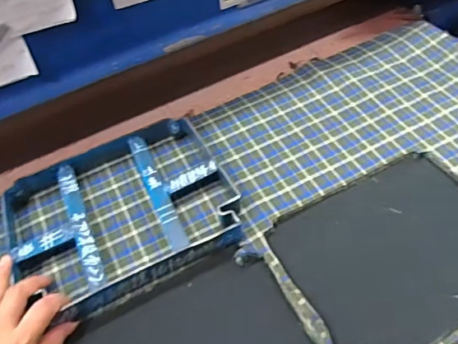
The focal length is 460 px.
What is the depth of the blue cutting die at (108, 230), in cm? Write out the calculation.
Endpoints: (13, 275), (230, 179)
Real span ≈ 29.0 cm
Span in the image = √((230 - 13)² + (275 - 179)²) = 237 px
Distance from the camera = focal length × real span / span in the image = 460 × 29.0 / 237 = 56.3 cm
